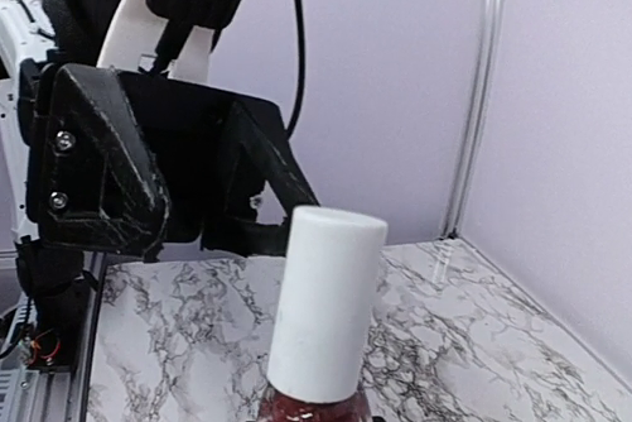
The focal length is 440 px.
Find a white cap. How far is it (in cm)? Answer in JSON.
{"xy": [336, 247], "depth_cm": 6.5}
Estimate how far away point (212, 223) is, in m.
0.18
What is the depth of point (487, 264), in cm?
80.4
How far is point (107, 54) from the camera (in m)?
0.16
